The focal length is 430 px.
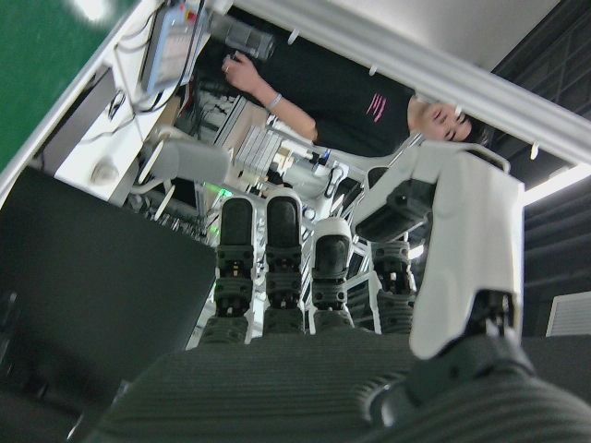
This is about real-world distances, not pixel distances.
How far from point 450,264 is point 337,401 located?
3.7 cm

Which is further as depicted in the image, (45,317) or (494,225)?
(45,317)

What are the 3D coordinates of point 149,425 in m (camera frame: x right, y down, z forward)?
(-0.028, 0.038, 0.080)

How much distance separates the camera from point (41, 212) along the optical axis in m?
0.573

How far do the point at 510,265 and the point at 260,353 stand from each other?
0.189ft

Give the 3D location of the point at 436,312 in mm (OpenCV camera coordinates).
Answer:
(29, 18, 89)

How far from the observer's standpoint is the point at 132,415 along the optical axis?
82mm

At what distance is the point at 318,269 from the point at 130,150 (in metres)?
1.069

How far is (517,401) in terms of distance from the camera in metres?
0.063

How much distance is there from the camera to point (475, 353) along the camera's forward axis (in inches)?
3.09

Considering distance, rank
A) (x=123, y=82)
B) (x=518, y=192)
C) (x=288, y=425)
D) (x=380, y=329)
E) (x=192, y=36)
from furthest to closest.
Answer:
1. (x=192, y=36)
2. (x=123, y=82)
3. (x=380, y=329)
4. (x=518, y=192)
5. (x=288, y=425)

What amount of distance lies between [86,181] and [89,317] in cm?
51.6

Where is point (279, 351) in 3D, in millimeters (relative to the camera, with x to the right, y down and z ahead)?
(-4, 29, 98)

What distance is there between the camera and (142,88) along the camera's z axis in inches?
40.08

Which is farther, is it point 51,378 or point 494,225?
point 51,378

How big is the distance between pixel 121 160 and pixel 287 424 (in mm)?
1167

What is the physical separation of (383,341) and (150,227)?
0.536 m

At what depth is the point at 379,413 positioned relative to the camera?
7.7cm

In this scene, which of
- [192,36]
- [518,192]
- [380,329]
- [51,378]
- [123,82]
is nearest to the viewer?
[518,192]

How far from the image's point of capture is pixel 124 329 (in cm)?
55.0

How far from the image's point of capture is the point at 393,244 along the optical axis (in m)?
0.192

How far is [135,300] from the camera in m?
0.559

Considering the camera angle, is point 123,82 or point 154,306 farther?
point 123,82
